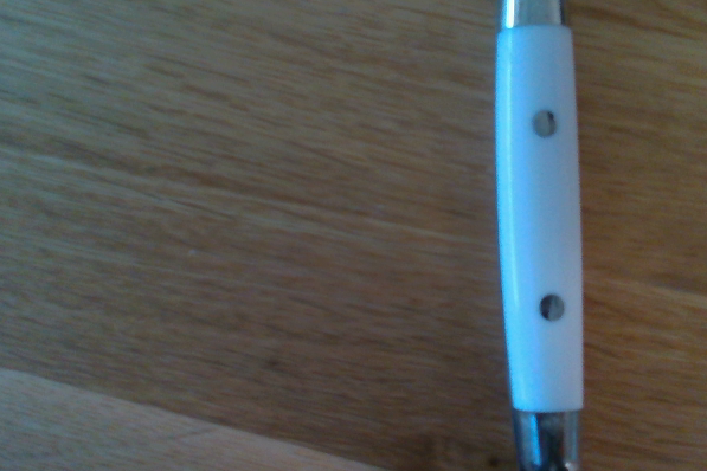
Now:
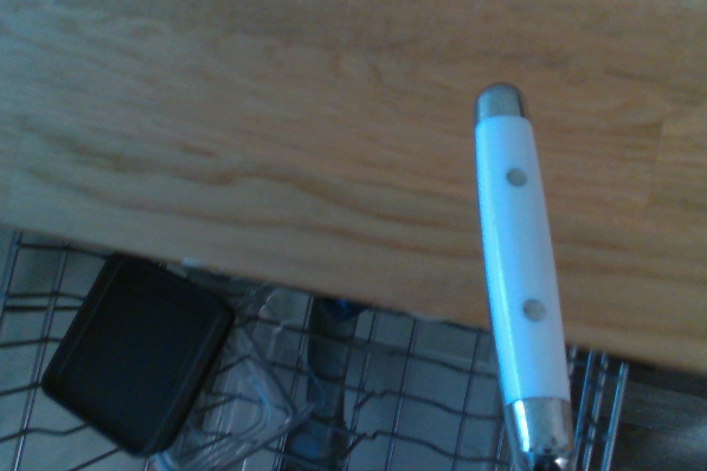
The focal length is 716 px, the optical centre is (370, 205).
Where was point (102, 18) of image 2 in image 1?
out of view
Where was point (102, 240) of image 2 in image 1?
out of view
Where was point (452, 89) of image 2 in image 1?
out of view
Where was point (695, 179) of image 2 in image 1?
out of view
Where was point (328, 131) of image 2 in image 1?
out of view
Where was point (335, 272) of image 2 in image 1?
out of view
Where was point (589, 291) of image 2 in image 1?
out of view
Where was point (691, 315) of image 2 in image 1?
out of view
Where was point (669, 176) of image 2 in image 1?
out of view
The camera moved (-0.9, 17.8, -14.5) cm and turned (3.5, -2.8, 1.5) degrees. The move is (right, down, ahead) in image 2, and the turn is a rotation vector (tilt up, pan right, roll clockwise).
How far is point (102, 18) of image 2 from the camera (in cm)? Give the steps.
Same point in image 1: out of view, so can't triangulate
Depth by eye ≈ 30.3 cm
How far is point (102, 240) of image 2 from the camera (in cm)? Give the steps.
Same point in image 1: out of view, so can't triangulate
Depth by eye ≈ 28.9 cm
